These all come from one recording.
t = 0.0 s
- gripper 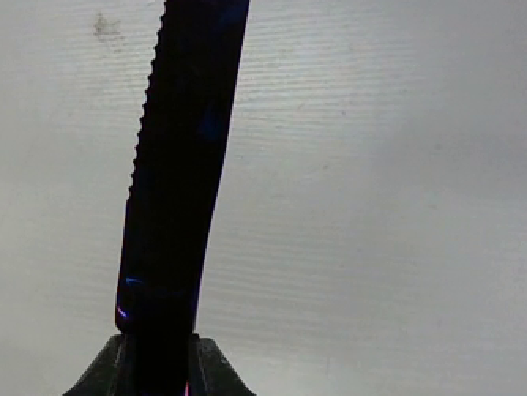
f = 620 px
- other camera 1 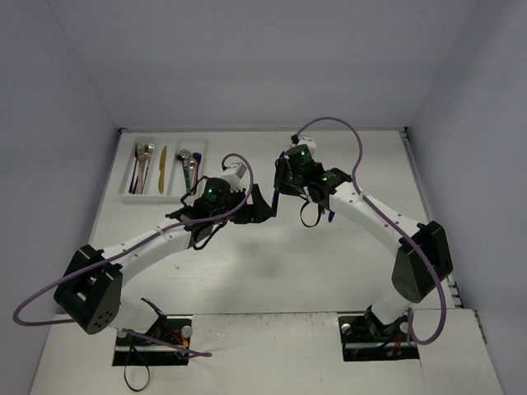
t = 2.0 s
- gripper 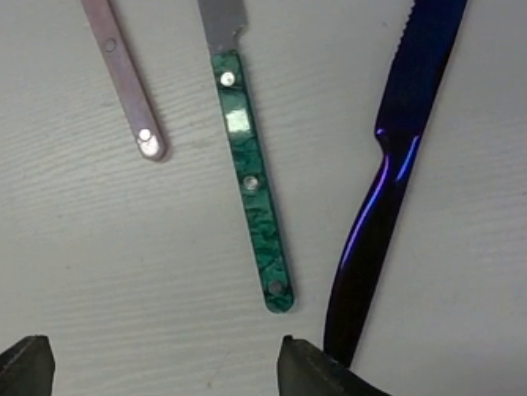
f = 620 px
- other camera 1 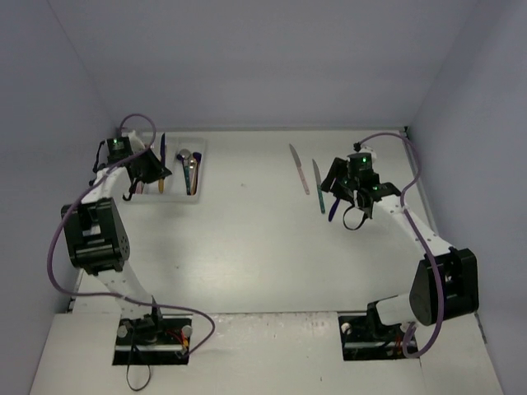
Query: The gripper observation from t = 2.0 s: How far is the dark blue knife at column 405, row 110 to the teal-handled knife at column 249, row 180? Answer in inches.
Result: approx 2.6 inches
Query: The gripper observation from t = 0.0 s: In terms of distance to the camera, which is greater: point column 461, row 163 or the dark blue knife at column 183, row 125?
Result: It would be point column 461, row 163.
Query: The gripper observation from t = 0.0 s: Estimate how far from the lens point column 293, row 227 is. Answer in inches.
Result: It's about 11.7 inches away.
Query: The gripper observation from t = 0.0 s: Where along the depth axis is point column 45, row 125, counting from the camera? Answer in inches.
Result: It's roughly 13.1 inches from the lens.
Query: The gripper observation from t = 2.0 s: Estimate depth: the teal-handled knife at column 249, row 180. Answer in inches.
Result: About 10.7 inches.
